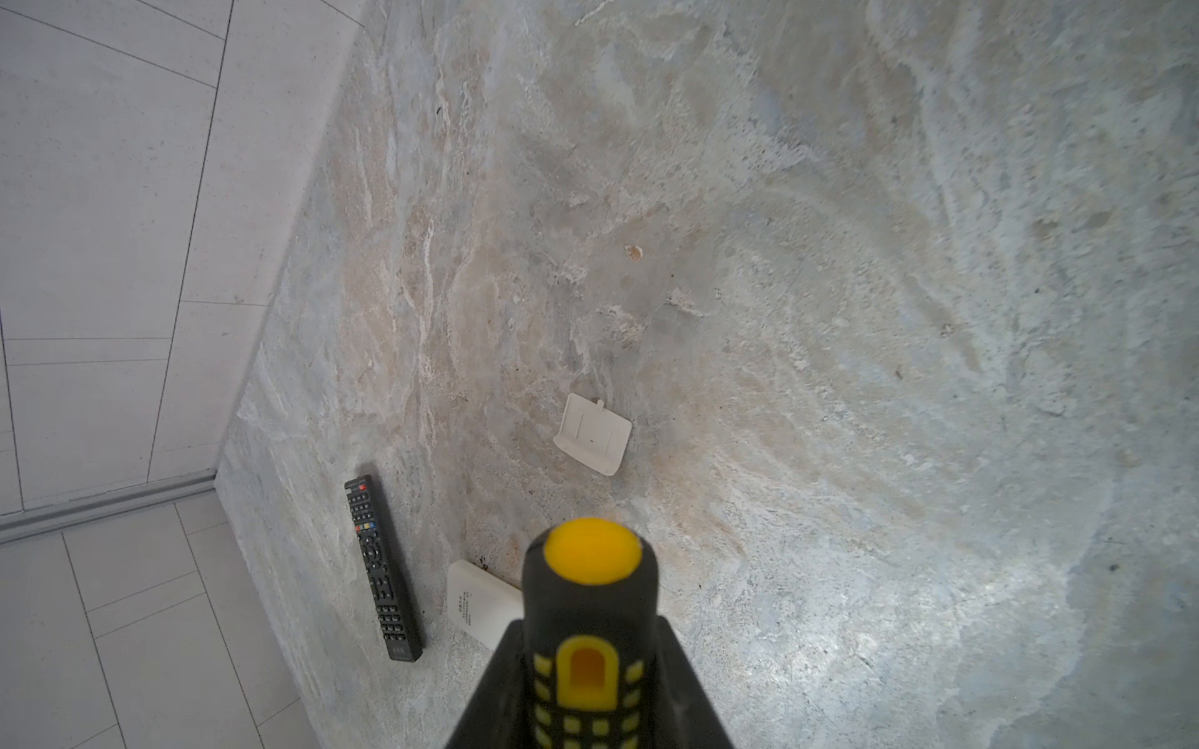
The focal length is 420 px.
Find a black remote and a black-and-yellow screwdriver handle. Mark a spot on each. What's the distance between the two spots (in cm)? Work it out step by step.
Black remote: at (393, 604), depth ≈ 41.0 cm
Black-and-yellow screwdriver handle: at (589, 581), depth ≈ 7.1 cm
Gap in the image plane ≈ 23.8 cm
Depth gap = 41.0 - 7.1 = 33.9 cm
Distance = sqrt(gap in the image plane^2 + depth gap^2) = sqrt(23.8^2 + 33.9^2) = 41.4 cm
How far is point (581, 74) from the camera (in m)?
0.247
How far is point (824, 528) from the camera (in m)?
0.210
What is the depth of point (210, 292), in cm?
48.9
